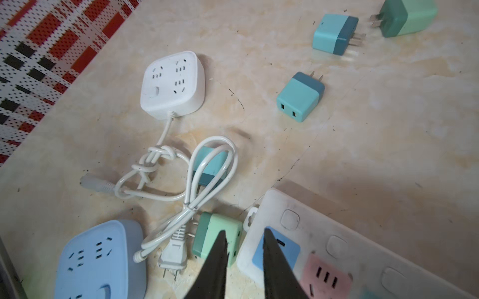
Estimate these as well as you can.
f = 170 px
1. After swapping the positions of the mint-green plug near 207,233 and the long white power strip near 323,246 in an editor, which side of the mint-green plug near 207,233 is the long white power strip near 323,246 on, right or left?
Left
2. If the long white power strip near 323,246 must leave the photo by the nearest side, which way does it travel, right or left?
Right
